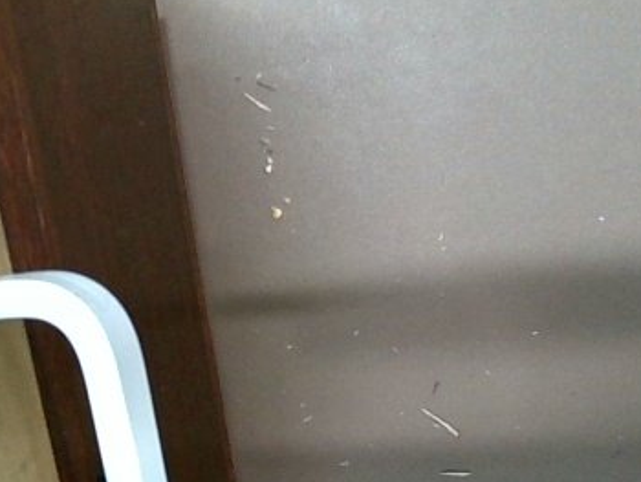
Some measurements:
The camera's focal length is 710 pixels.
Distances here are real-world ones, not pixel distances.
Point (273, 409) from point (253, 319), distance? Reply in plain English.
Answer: As the crow flies, point (273, 409) to point (253, 319) is 3.9 centimeters.
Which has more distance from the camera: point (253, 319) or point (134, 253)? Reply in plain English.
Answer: Of the pair point (134, 253) and point (253, 319), the one farther out is point (253, 319).
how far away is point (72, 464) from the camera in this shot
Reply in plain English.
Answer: Seen from the camera, point (72, 464) lies at a depth of 16.3 centimeters.
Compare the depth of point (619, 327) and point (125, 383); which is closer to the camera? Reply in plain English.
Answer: Of point (619, 327) and point (125, 383), the camera is closer to point (125, 383).
